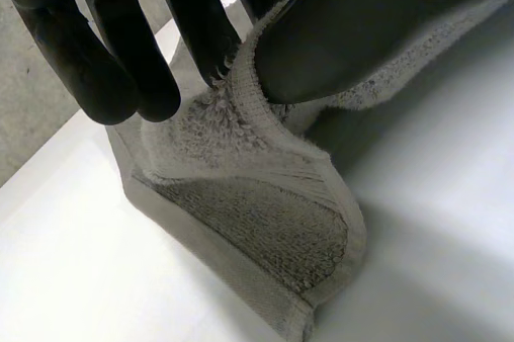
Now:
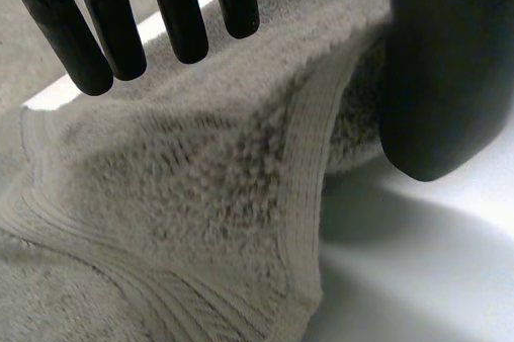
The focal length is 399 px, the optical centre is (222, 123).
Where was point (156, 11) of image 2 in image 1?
out of view
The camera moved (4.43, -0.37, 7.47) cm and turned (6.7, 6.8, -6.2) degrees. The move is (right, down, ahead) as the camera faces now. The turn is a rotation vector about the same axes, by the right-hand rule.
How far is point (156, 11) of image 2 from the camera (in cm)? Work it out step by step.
Match in image 1: out of view, so can't triangulate
Depth ≈ 69.8 cm
